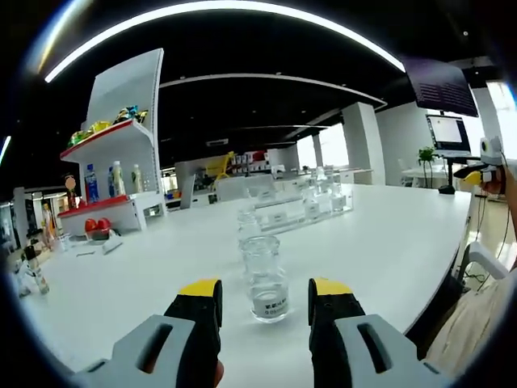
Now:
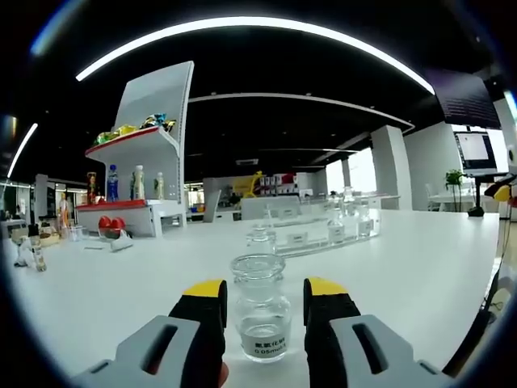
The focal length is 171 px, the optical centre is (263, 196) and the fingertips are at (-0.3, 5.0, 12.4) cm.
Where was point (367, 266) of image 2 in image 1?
[343, 239]
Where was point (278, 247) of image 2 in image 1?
[261, 226]
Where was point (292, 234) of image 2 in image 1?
[272, 213]
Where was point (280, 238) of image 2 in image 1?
[262, 218]
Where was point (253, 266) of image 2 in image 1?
[255, 246]
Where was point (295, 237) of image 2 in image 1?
[275, 216]
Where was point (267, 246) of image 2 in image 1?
[257, 228]
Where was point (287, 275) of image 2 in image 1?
[280, 250]
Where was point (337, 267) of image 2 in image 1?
[315, 241]
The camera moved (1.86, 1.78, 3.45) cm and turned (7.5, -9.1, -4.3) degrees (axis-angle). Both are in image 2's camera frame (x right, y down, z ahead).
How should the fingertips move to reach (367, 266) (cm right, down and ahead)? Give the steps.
Same point in image 1: (343, 239)
Lens distortion: too large to triangulate
Depth: about 24.6 cm
Right of the camera: about 18.6 cm
Down from the camera: about 12.4 cm
From the fingertips = (right, down, depth) - fingertips = (18.6, 12.4, 24.6) - (-0.3, 5.0, 12.4) = (18.9, 7.4, 12.2) cm
Between the fingers? no
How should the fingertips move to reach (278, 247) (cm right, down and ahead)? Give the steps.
Same point in image 1: (261, 226)
Lens distortion: small
Without the rotation = (261, 226) rotated by (-7.5, 9.1, 4.3) degrees = (286, 251)
Parallax in x = 286 - 278 = 8 px, too small to triangulate
Depth: about 37.6 cm
Right of the camera: about 3.3 cm
Down from the camera: about 11.5 cm
From the fingertips = (right, down, depth) - fingertips = (3.3, 11.5, 37.6) - (-0.3, 5.0, 12.4) = (3.6, 6.5, 25.2) cm
Between the fingers? no
